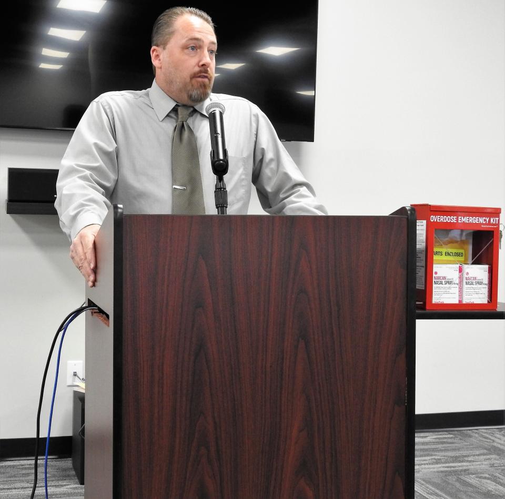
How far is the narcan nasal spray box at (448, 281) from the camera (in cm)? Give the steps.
Edges: (446, 264), (446, 303)
True size ≈ 10.1 cm
Size in the image = 303 − 264 = 39 px
Focal length ≈ 600 px
Depth = focal length × true size ÷ size in the image = 600 × 10.1 ÷ 39 = 155.4 cm
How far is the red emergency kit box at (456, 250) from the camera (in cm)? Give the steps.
Edges: (456, 205), (456, 310)
True size ≈ 27.2 cm
Size in the image = 310 − 205 = 105 px
Depth = focal length × true size ÷ size in the image = 600 × 27.2 ÷ 105 = 155.4 cm
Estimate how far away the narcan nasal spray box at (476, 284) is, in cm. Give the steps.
Edges: (476, 264), (476, 303)
True size ≈ 10.2 cm
Size in the image = 303 − 264 = 39 px
Depth = focal length × true size ÷ size in the image = 600 × 10.2 ÷ 39 = 156.9 cm
